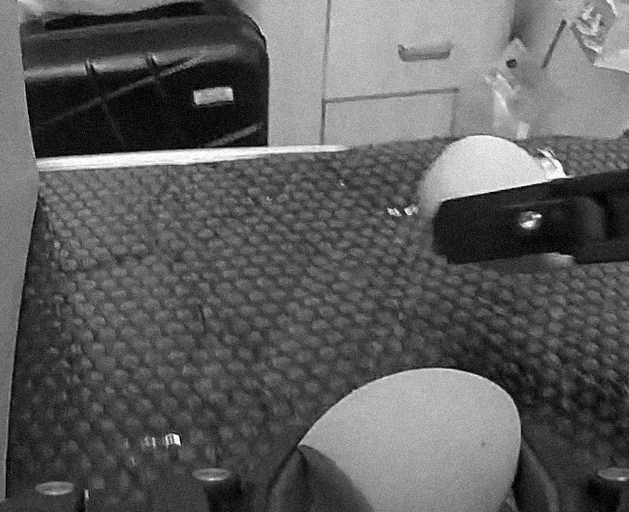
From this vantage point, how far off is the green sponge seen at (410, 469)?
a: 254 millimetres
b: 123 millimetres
b
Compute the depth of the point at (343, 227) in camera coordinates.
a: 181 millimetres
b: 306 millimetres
b
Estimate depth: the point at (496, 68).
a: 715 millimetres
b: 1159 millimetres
b
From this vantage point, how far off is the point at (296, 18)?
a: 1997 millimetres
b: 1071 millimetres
b
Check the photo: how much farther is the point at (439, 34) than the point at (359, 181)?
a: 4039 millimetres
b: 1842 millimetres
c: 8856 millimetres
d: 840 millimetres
d
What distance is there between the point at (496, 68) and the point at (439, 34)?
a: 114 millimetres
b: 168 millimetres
a
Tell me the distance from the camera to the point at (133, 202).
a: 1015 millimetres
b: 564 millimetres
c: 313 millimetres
c
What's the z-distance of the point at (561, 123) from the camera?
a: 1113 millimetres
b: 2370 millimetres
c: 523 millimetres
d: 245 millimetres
a
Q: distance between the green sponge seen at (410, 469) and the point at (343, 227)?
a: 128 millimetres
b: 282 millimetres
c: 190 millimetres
c
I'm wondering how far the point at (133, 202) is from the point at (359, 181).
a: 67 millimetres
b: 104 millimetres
b
